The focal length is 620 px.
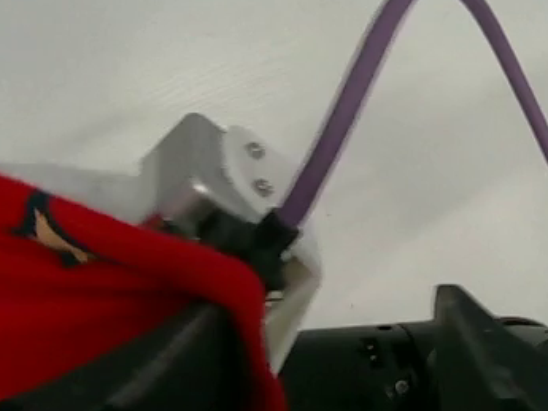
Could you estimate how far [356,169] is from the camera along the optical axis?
0.433m

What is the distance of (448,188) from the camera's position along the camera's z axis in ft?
1.526

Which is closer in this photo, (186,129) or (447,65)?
(186,129)

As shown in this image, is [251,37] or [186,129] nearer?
[186,129]

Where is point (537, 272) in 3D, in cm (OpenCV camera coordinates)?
(22.5, 5.7, 50.4)

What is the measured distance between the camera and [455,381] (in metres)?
0.101

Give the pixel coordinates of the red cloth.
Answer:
[2, 294]

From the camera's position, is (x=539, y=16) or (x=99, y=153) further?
(x=539, y=16)

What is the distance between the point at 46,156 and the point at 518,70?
0.354m

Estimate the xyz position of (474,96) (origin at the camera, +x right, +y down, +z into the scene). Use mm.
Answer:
(157, -86, 473)

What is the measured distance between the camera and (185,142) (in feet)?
0.536

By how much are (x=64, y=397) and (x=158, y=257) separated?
5.7 centimetres

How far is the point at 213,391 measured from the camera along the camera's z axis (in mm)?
113

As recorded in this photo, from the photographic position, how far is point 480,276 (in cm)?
47.8

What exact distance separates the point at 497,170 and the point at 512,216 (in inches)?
1.62

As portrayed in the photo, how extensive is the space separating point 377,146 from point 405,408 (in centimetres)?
26.1

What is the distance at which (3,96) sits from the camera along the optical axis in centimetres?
34.7

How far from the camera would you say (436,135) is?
460 millimetres
